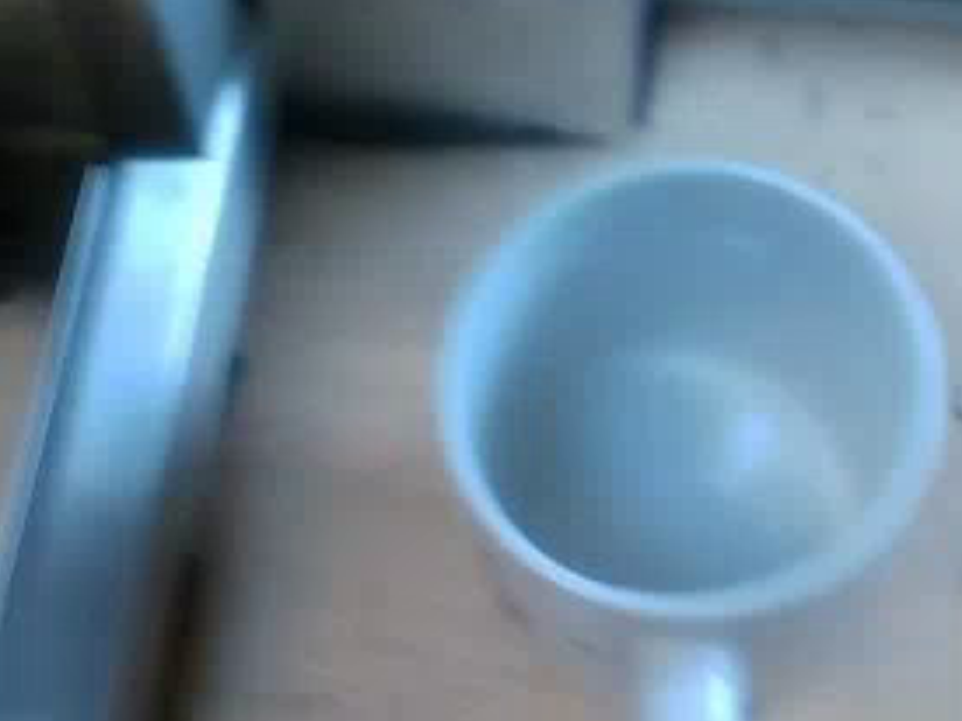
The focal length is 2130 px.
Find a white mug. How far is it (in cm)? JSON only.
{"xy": [690, 369], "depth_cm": 43.0}
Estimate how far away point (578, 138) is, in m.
0.479
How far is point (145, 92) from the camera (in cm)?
41.4
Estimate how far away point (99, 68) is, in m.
0.409
